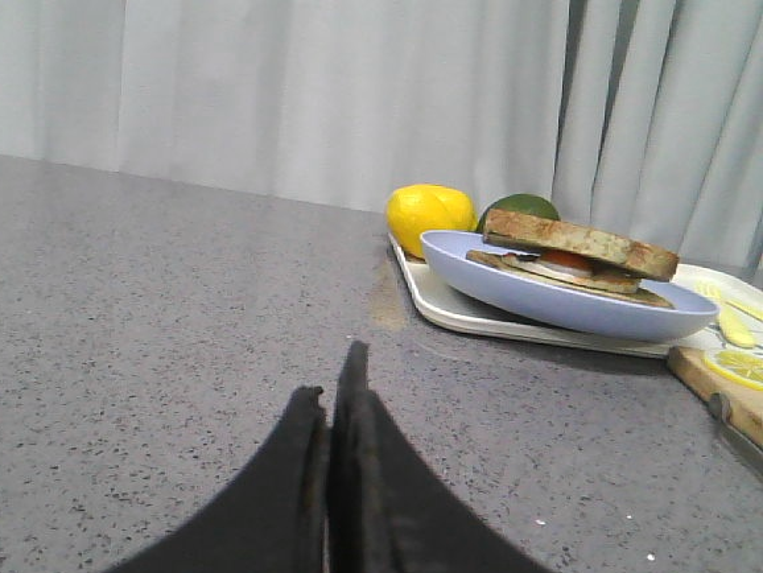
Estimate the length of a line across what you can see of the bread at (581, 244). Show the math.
Real span ≈ 13.5 cm
Edge pixels: (485, 223), (675, 265)
Apparent span = √((675 - 485)² + (265 - 223)²) = 195 px
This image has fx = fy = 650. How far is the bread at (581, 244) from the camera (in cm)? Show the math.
Distance from the camera = focal length · real span / apparent span = 650 · 13.5 / 195 = 45.0 cm
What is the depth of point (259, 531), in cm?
7.1
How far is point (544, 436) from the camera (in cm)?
34.2
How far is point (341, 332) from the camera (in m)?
0.428
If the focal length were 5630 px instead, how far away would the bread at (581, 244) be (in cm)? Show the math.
Distance from the camera = focal length · real span / apparent span = 5630 · 13.5 / 195 = 389.8 cm
